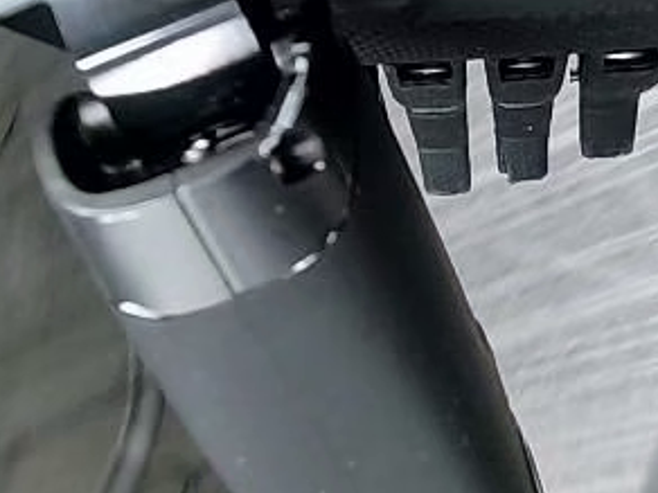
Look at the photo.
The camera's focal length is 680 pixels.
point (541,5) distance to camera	6.5 centimetres
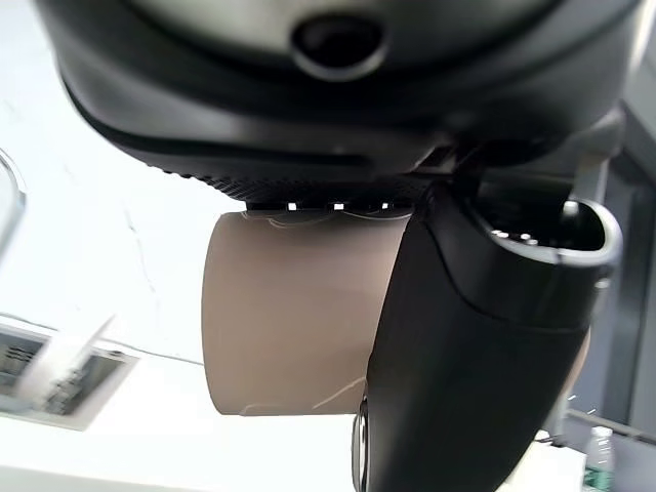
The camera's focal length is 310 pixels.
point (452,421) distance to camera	6.3 centimetres
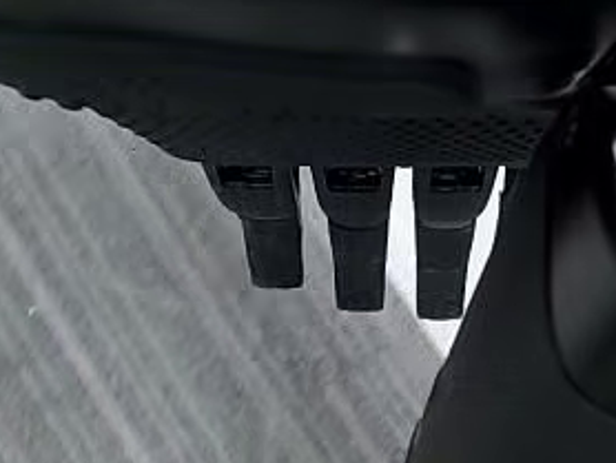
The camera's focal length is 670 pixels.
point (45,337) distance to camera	59.1 centimetres
